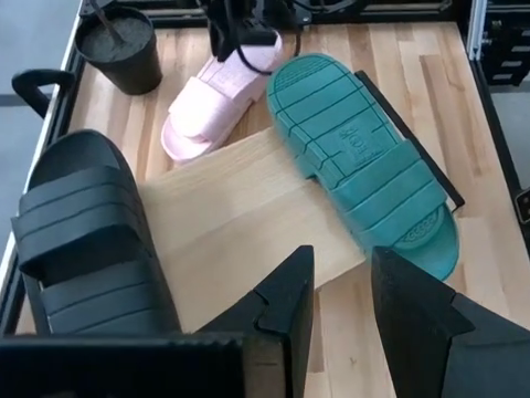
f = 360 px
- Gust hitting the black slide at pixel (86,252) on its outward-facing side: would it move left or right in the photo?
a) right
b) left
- a)
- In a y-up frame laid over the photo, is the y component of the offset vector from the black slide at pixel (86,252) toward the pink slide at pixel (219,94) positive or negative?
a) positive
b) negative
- a)
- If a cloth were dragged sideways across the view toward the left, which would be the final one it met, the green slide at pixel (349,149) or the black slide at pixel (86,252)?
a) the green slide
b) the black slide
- b)
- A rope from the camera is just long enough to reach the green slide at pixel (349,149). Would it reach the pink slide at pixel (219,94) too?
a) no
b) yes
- a)
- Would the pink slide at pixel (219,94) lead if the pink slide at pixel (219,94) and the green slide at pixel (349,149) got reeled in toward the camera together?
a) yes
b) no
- b)
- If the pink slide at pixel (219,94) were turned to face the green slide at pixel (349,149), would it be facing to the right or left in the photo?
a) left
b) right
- b)
